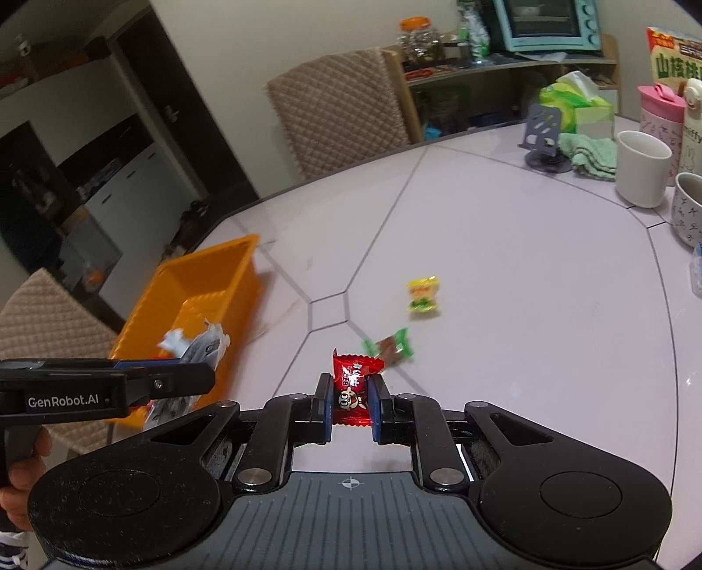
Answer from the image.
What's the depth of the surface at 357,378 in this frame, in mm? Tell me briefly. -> In camera coordinates, the surface at 357,378 has a depth of 142 millimeters.
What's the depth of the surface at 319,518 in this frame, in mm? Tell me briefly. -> In camera coordinates, the surface at 319,518 has a depth of 47 millimeters.
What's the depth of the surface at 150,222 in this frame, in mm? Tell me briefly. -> In camera coordinates, the surface at 150,222 has a depth of 2259 millimeters.
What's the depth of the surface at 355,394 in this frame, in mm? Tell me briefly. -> In camera coordinates, the surface at 355,394 has a depth of 136 millimeters.
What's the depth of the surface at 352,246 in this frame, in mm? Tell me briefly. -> In camera coordinates, the surface at 352,246 has a depth of 438 millimeters.
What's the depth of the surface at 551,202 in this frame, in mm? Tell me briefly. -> In camera coordinates, the surface at 551,202 has a depth of 363 millimeters.
